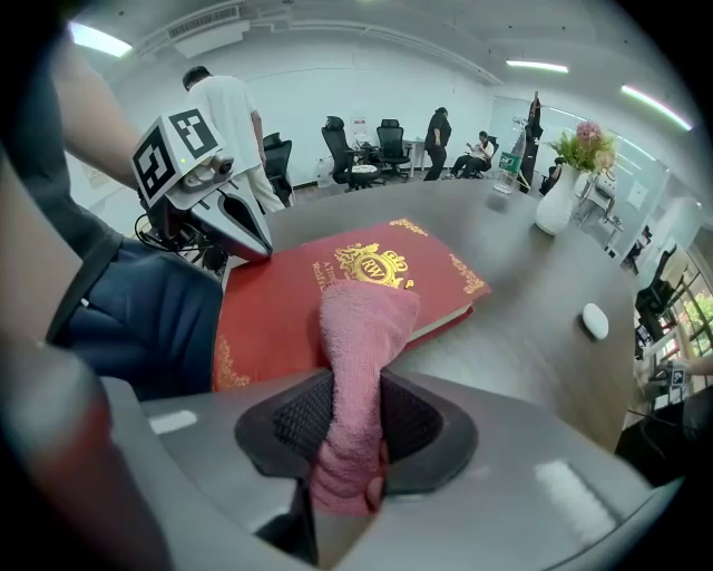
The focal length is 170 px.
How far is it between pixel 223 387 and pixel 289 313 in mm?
89

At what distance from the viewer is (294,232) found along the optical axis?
33.5 centimetres

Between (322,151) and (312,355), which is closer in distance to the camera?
(312,355)

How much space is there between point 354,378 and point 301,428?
0.039 metres

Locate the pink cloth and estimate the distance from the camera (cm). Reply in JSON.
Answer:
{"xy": [362, 322], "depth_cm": 10.6}

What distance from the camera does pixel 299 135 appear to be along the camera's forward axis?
2.188 meters

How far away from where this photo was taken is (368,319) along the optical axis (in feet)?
0.349

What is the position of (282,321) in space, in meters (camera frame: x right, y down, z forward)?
(-0.066, 0.032, 0.141)

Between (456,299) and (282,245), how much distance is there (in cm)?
30.0

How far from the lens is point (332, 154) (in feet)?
5.398

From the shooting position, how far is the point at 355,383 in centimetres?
8.9

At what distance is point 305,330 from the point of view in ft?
0.441

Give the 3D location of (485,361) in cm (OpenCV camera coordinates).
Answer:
(13.7, 8.1, 14.4)

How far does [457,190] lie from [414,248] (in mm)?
504

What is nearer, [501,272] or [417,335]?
[417,335]

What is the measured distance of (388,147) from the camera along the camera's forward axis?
2535 millimetres

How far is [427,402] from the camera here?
6.0cm

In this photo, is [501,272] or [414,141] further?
[414,141]
